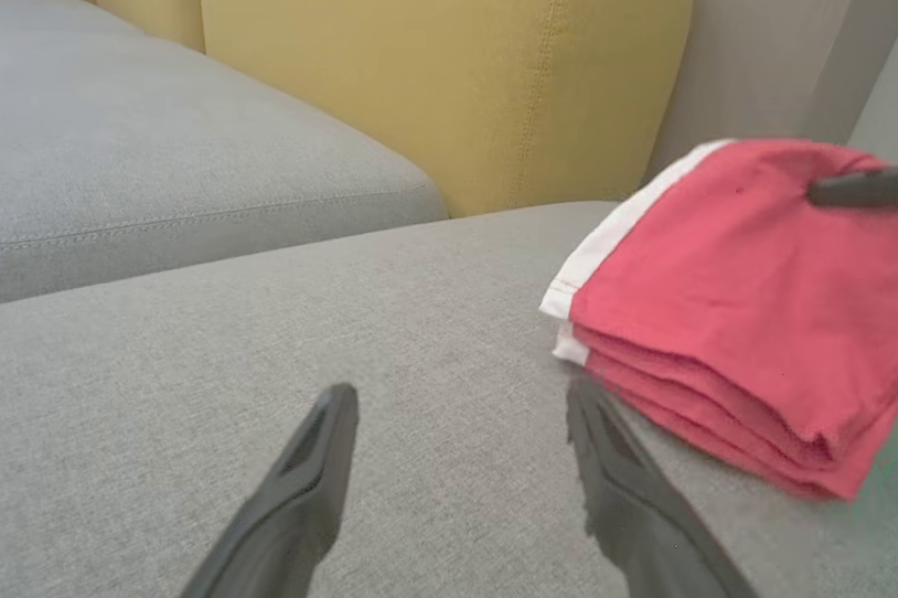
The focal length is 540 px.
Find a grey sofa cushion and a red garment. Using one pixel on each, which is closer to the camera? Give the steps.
Grey sofa cushion: pixel (20, 450), depth ≈ 19.2 cm
Red garment: pixel (765, 309), depth ≈ 23.7 cm
Depths: 19.2 < 23.7
Closer to the camera: grey sofa cushion
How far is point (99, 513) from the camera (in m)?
0.175
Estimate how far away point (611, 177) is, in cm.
76.4
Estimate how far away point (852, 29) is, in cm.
63.6
